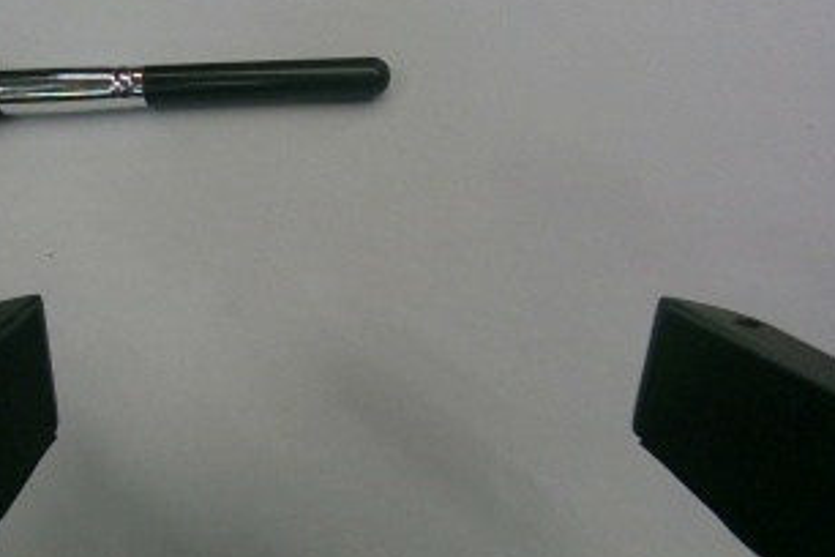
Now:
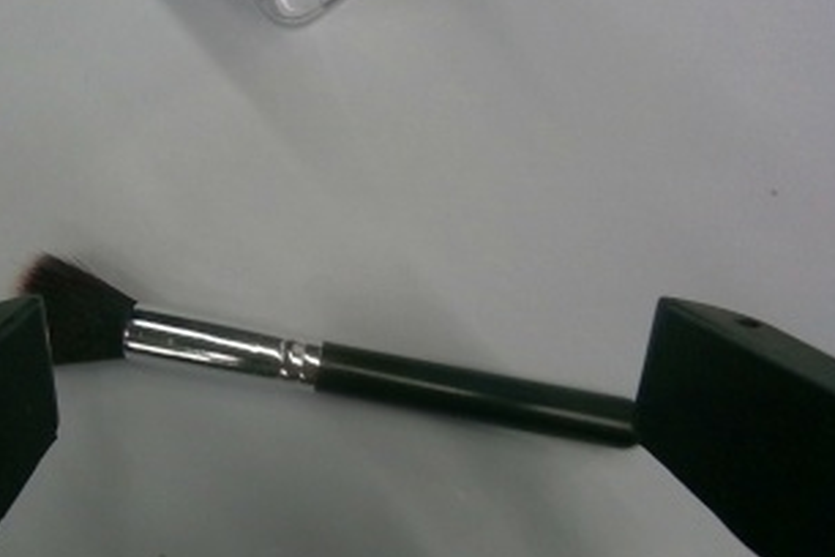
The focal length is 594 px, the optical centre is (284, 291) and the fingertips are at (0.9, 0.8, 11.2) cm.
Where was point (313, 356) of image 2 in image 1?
[138, 72]
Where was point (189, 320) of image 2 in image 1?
[41, 69]
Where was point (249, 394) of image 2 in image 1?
[98, 117]
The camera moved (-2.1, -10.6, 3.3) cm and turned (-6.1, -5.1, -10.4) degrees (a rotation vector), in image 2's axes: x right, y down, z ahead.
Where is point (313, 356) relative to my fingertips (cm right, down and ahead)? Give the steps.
In image 1: (138, 72)
Lens distortion: small
Corrected for the turn = (138, 72) rotated by (6.1, 5.1, 10.4) degrees = (236, -18)
Disparity in y = -18 - 356 = -374 px
Pixels from centre = -18 - 291 = -309 px
Depth = (focal length · move down - pixels from centre · move ahead) / disparity = (594 · (-10.6) - (-309) · 3.3) / (-374) = (-6296.4 - (-1019.7)) / (-374) = -5276.7 / (-374) = 14.1 cm
Right of the camera = (x - centre x) · depth / focal length = (313 - 284) · 14.1 / 594 = 0.7 cm
Down from the camera = (y - centre y) · depth / focal length = (356 - 291) · 14.1 / 594 = 1.5 cm
From the fingertips = (right, down, depth) - fingertips = (0.7, 1.5, 14.1) - (0.9, 0.8, 11.2) = (-0.2, 0.7, 2.9) cm
Would the fingertips close on that exact spot? no
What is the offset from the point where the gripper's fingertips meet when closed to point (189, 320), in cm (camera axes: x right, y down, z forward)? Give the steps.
In image 1: (41, 69)
Lens distortion: small
Corrected for the turn = (41, 69) rotated by (6.1, 5.1, 10.4) degrees = (140, -35)
Disparity in y = -35 - 320 = -355 px
Pixels from centre = -35 - 291 = -326 px
Depth = (focal length · move down - pixels from centre · move ahead) / disparity = (594 · (-10.6) - (-326) · 3.3) / (-355) = (-6296.4 - (-1075.8)) / (-355) = -5220.6 / (-355) = 14.7 cm
Right of the camera = (x - centre x) · depth / focal length = (189 - 284) · 14.7 / 594 = -2.4 cm
Down from the camera = (y - centre y) · depth / focal length = (320 - 291) · 14.7 / 594 = 0.7 cm
From the fingertips = (right, down, depth) - fingertips = (-2.4, 0.7, 14.7) - (0.9, 0.8, 11.2) = (-3.3, -0.1, 3.5) cm
Would the fingertips close on that exact spot? no
